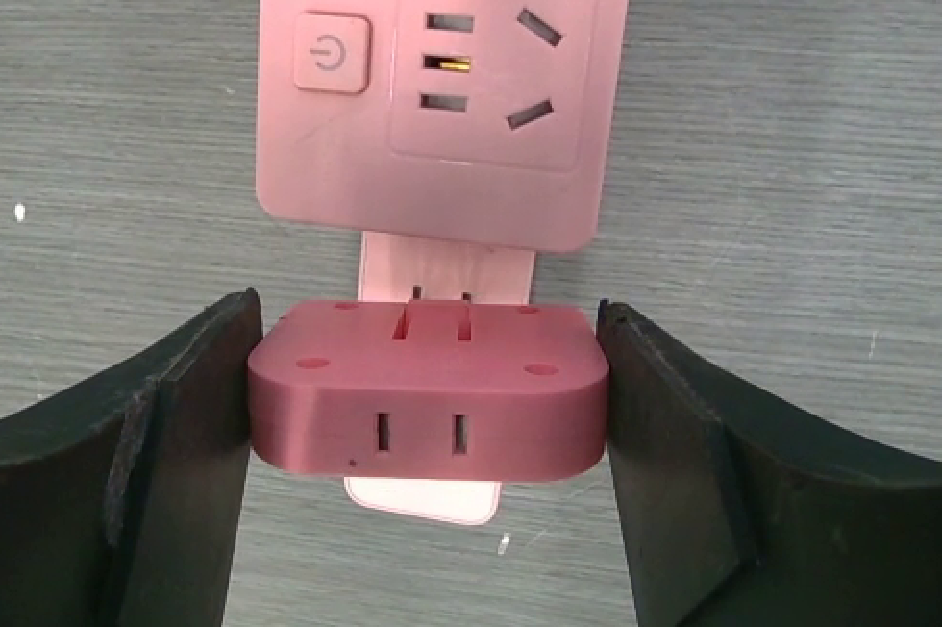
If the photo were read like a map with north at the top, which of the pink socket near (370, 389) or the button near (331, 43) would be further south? the pink socket
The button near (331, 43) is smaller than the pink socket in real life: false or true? true
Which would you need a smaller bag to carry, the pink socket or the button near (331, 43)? the button
